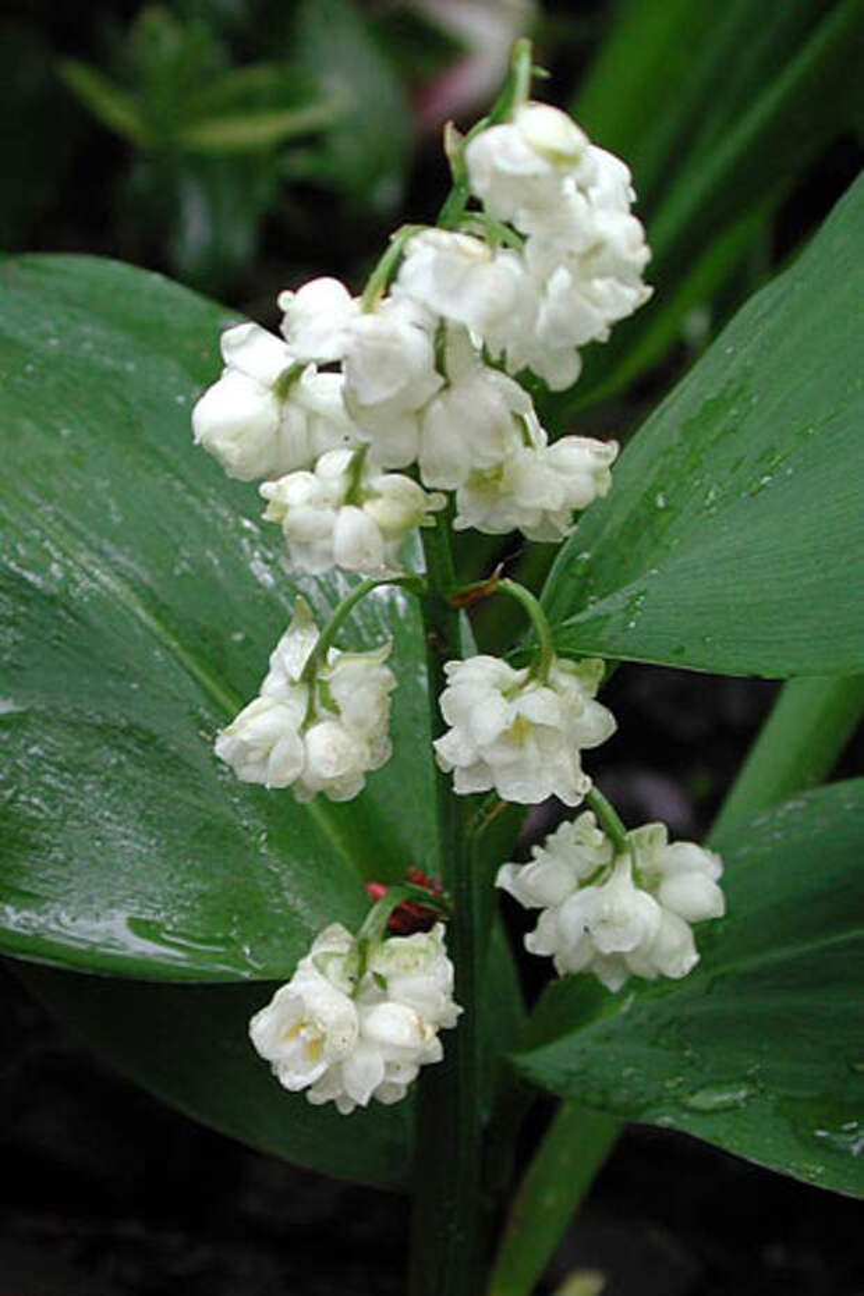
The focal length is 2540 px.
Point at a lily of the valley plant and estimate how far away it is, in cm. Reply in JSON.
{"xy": [443, 470], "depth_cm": 14.7}
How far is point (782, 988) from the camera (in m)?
0.194
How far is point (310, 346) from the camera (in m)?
0.145
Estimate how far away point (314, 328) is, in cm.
14.5
